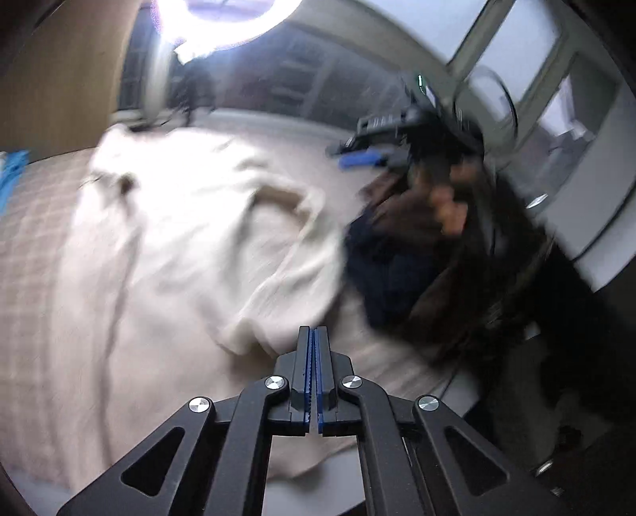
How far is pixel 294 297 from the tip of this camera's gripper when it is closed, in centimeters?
16.2

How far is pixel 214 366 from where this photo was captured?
205mm

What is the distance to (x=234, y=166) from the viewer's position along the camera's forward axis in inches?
15.47

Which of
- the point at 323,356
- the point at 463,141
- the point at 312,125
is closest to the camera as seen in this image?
the point at 323,356

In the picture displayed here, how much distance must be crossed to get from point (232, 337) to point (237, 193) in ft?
0.753

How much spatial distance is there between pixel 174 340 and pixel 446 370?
1.220ft

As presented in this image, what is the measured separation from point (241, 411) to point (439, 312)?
0.317 meters

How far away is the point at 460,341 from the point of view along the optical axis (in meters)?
0.331

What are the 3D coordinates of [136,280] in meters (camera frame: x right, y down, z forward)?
(-0.198, 0.018, 0.218)

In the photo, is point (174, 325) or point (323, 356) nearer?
point (323, 356)

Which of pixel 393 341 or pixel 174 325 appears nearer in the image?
pixel 174 325

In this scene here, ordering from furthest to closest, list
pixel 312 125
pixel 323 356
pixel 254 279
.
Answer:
1. pixel 312 125
2. pixel 254 279
3. pixel 323 356

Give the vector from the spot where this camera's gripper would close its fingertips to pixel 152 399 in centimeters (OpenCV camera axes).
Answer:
(-14.7, 8.7, 2.8)

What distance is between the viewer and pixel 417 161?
8.93 inches

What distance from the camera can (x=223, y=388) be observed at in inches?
7.72

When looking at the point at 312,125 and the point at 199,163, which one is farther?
the point at 312,125

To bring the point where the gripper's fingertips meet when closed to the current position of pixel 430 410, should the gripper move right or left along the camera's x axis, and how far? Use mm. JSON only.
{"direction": "right", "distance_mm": 37}

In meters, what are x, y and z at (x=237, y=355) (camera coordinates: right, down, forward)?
(-0.077, 0.090, 0.222)

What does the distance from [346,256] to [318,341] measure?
0.257 meters

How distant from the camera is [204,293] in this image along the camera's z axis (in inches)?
9.72

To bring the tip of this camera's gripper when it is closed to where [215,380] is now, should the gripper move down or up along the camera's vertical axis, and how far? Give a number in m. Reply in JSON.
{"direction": "down", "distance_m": 0.074}

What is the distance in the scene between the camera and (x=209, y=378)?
7.73 inches

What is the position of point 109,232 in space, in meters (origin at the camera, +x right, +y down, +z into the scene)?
(-0.266, -0.041, 0.231)

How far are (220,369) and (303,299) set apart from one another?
129 millimetres

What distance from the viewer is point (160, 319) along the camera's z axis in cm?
20.9

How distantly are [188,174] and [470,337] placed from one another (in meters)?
0.537

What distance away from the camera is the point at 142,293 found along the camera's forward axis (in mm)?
214
